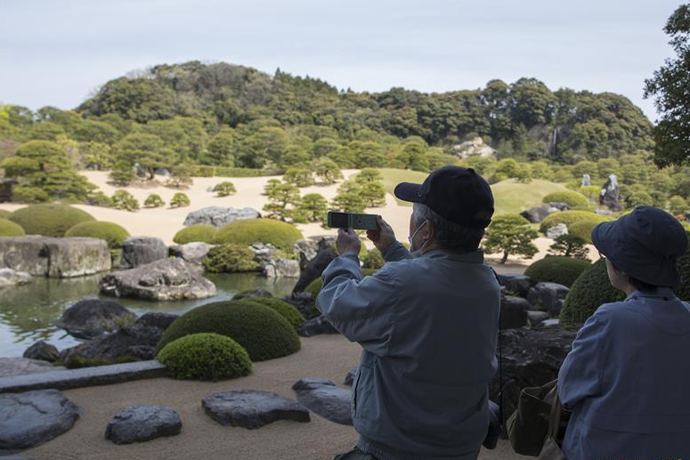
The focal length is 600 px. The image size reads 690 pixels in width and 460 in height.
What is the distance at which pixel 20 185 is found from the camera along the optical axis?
24.1 meters

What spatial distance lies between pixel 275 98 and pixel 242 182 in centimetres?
2060

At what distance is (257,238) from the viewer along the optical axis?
18231mm

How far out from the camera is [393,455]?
1.65 meters

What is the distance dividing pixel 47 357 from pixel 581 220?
18.6 meters

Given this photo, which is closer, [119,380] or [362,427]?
[362,427]

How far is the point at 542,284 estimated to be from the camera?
10.1 metres

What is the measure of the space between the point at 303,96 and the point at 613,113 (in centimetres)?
2471

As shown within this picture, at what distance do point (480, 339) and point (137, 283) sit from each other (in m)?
11.7

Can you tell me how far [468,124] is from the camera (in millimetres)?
47003

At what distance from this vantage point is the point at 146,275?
1250 cm

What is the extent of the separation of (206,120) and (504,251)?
111ft

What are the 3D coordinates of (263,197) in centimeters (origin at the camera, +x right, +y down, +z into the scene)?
(-370, -145, 2728)

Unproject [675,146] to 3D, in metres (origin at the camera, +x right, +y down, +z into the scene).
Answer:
(3.90, -0.99, 7.19)

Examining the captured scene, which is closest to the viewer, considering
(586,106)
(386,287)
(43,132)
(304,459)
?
(386,287)

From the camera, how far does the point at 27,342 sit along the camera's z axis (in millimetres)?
8908

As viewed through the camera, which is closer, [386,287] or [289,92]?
[386,287]

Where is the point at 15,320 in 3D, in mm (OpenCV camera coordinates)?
(-5638, 1553, 10283)

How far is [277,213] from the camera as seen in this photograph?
23924mm

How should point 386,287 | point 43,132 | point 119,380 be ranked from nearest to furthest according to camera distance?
point 386,287
point 119,380
point 43,132

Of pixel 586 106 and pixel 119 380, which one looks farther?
pixel 586 106

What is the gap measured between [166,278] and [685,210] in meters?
23.5

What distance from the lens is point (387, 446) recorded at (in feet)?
5.41
